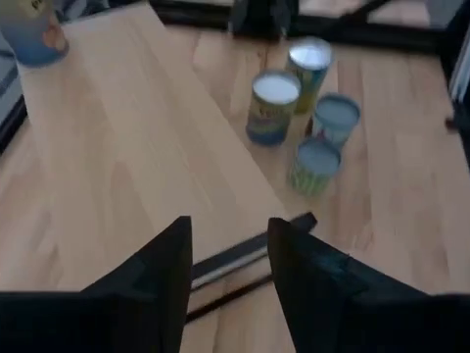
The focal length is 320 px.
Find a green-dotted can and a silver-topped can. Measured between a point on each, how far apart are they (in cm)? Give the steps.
Green-dotted can: pixel (316, 161), depth: about 42.9 cm
Silver-topped can: pixel (334, 122), depth: about 42.6 cm
Offset across the image: about 5.8 cm
Depth offset = 42.9 - 42.6 = 0.3 cm
Total distance = sqrt(offset across the image^2 + depth offset^2) = sqrt(5.8^2 + 0.3^2) = 5.8 cm
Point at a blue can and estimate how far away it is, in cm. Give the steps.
Pixel: (24, 18)
Edges: (4, 37), (56, 17)
Size in pixels = sqrt((56 - 4)^2 + (37 - 17)^2) = 56 px
True size: about 6.2 cm
Distance from the camera = focal length * true size / size in pixels = 320 * 6.2 / 56 = 35.4 cm
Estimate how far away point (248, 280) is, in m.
0.40
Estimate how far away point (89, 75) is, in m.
0.38
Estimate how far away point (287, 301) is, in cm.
8.8
